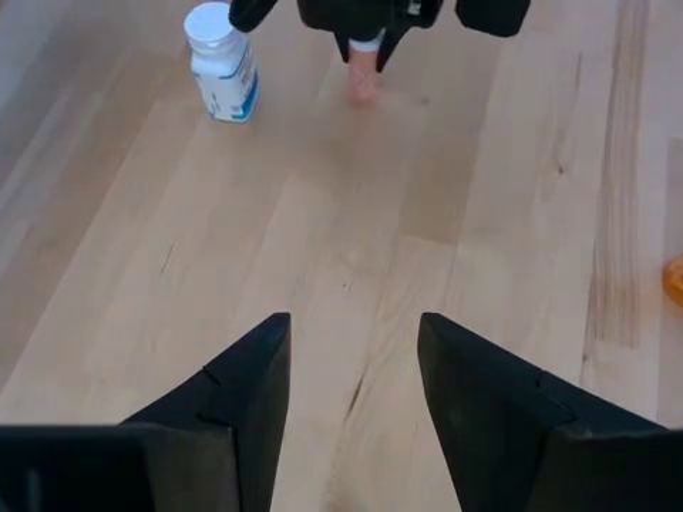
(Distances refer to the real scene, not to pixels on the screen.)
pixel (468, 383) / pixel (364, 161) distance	315 mm.
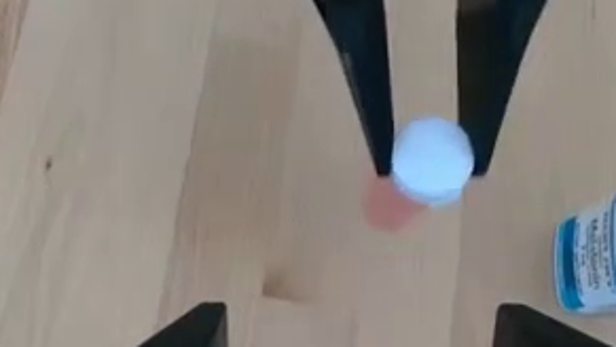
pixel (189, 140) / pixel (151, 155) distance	20 mm.
